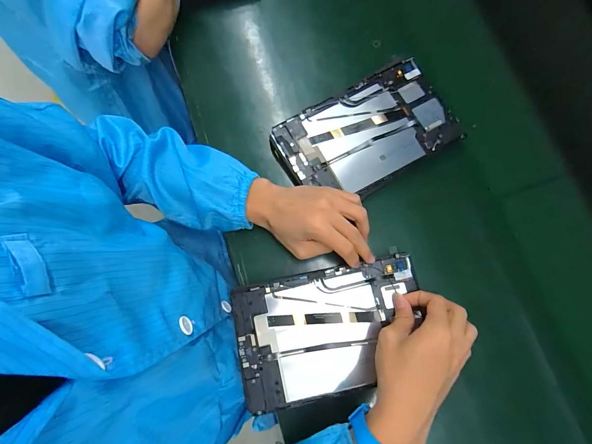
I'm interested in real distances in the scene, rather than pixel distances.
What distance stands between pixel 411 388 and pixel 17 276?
32.9 cm

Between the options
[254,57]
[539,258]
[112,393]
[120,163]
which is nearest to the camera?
[112,393]

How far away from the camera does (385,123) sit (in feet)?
1.39

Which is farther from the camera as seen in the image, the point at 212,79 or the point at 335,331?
the point at 212,79

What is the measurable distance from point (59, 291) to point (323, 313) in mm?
275

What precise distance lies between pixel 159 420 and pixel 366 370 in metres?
0.24

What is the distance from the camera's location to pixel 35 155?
0.723ft

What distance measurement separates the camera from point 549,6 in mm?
728

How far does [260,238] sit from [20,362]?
0.28 meters

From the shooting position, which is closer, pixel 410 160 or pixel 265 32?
pixel 410 160

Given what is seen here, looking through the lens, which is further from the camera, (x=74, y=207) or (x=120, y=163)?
(x=120, y=163)

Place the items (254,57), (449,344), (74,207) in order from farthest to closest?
1. (254,57)
2. (449,344)
3. (74,207)

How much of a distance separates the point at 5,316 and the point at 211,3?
1.832 feet

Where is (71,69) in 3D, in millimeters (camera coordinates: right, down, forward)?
(-345, -235, 448)

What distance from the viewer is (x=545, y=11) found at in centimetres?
73.5

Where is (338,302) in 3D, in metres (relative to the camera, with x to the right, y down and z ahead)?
(0.056, 0.105, 0.374)

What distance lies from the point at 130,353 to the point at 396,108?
0.44 m

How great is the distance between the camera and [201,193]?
359 millimetres

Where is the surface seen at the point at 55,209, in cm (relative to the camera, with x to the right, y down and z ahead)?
(-17.7, -0.9, 21.2)

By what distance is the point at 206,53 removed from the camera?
502mm

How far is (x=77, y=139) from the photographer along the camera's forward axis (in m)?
0.28

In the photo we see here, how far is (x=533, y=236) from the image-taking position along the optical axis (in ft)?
1.31

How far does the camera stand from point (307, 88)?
48.6 centimetres
